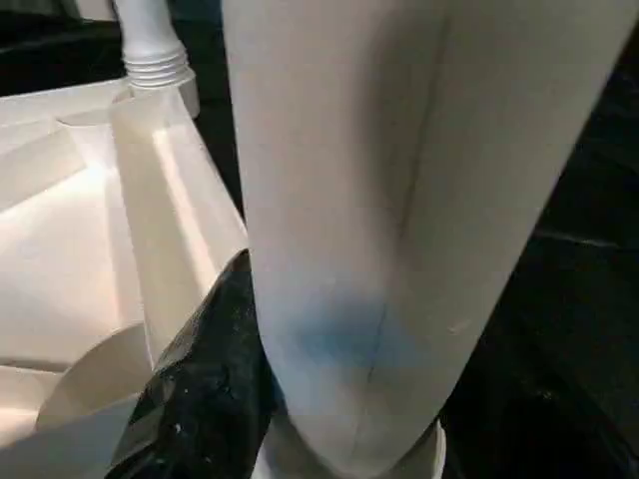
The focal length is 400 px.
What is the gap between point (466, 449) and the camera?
0.232 feet

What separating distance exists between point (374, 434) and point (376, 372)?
0.77 inches

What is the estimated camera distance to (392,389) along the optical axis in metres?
0.07

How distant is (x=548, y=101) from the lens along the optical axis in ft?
0.14

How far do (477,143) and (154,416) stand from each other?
5.6 cm

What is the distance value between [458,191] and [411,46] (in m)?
0.02

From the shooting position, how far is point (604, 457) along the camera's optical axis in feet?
0.18

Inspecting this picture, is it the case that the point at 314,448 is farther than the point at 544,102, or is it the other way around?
the point at 314,448

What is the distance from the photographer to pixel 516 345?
67 mm

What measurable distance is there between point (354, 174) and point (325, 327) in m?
0.03

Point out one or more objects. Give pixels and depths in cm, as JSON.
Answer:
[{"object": "tube", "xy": [380, 201], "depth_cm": 4.7}]

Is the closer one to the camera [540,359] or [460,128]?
[460,128]

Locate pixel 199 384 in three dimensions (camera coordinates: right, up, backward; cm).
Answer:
(-1.9, -2.1, -6.0)

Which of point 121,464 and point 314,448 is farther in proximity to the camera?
point 314,448

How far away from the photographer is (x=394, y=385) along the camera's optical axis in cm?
6.7

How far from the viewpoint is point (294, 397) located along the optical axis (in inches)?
2.91

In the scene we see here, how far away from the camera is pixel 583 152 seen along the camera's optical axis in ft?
0.82

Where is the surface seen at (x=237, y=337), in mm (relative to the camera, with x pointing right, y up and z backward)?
(-15, -16, -69)
